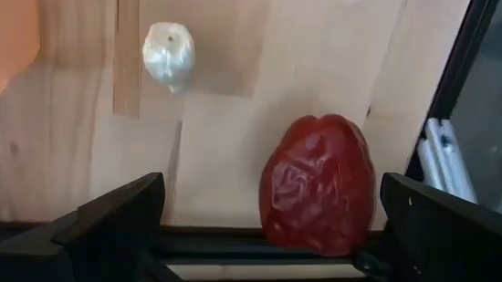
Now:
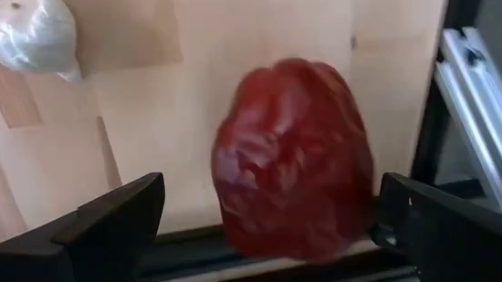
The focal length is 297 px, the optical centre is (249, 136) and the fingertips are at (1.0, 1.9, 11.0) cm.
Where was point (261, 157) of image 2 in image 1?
[308, 175]
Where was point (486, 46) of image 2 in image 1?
[455, 135]
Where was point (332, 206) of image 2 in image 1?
[351, 217]
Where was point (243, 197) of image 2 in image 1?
[289, 199]
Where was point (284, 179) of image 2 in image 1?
[321, 192]
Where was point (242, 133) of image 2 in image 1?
[297, 156]
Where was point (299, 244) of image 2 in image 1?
[322, 240]
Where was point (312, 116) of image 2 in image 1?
[346, 155]
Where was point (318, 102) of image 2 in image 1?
[350, 147]
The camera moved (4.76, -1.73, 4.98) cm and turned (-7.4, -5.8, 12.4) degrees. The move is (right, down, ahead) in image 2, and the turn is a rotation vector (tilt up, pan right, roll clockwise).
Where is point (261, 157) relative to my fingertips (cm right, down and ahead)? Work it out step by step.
Match in image 1: (308, 175)
Lens distortion: small
Without the rotation = (308, 175) rotated by (7.4, 5.8, -12.4) degrees = (342, 120)
Parallax in x = 342 - 261 = 81 px
Pixels from centre = 342 - 249 = 93 px
Depth = (focal length · move right - pixels from centre · move ahead) / parallax = (297 · 4.76 - 93 · 4.98) / 81 = (1413.72 - 463.14) / 81 = 950.58 / 81 = 11.7 cm
Right of the camera = (x - centre x) · depth / focal length = (261 - 249) · 11.7 / 297 = 0.5 cm
Down from the camera = (y - centre y) · depth / focal length = (157 - 136) · 11.7 / 297 = 0.8 cm
From the fingertips = (right, down, depth) - fingertips = (0.5, 0.8, 11.7) - (1.0, 1.9, 11.0) = (-0.5, -1.1, 0.7) cm
Between the fingers? maybe
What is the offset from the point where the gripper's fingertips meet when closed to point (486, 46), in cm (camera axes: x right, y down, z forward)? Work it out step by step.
Match in image 1: (455, 135)
Lens distortion: small, but the shift is too small to rely on once the turn is undone
Depth by eye ≈ 16.6 cm
Right of the camera ≈ 13.5 cm
Down from the camera ≈ -5.2 cm
From the fingertips = (right, down, depth) - fingertips = (13.5, -5.2, 16.6) - (1.0, 1.9, 11.0) = (12.5, -7.1, 5.6) cm
Between the fingers? no
